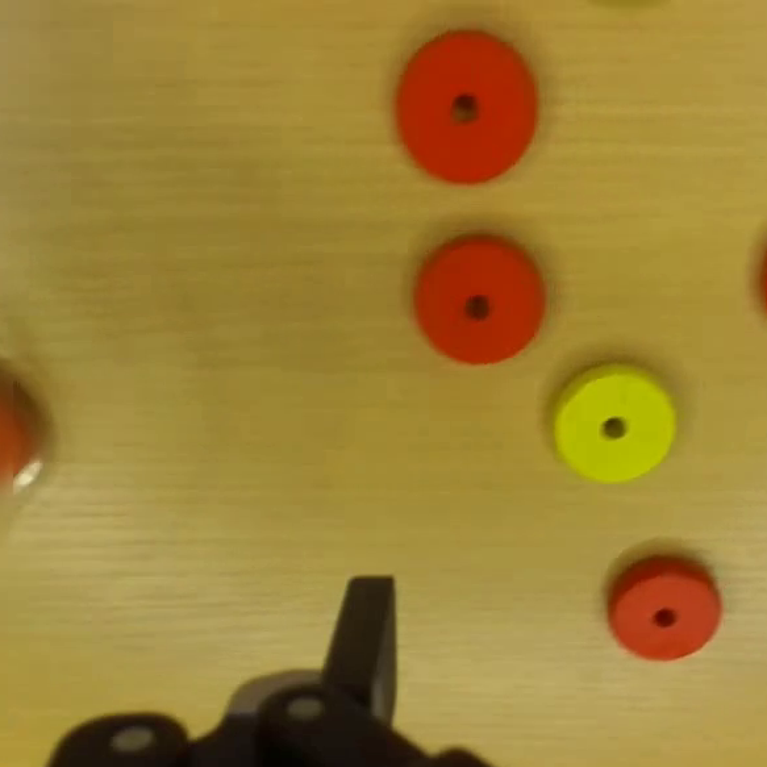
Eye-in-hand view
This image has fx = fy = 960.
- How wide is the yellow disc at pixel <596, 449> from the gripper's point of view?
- Somewhere near 1.4 in.
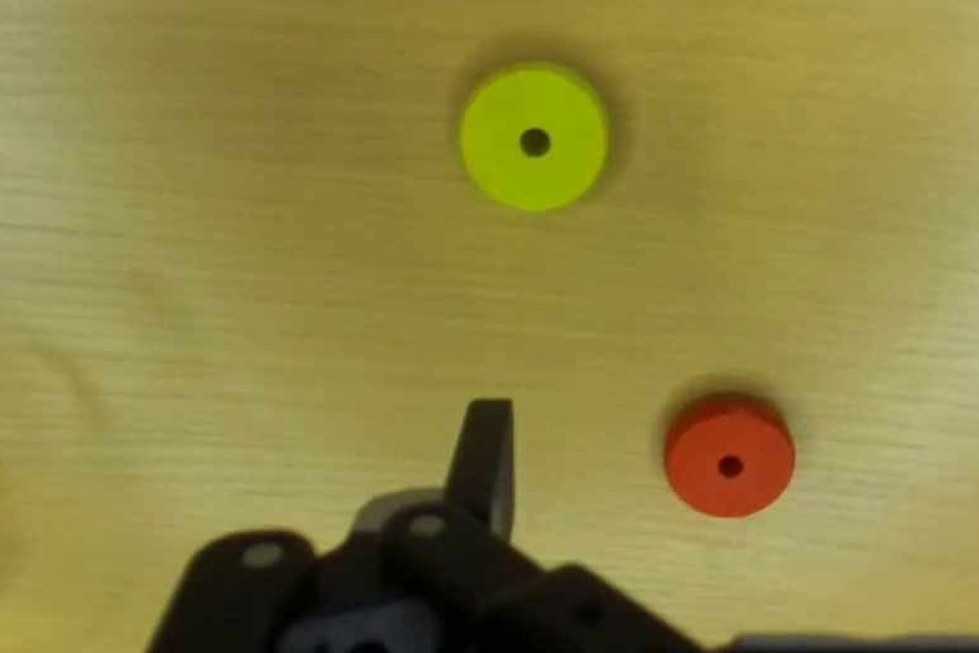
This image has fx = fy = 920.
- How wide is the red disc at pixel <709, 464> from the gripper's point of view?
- Somewhere near 1.5 in.
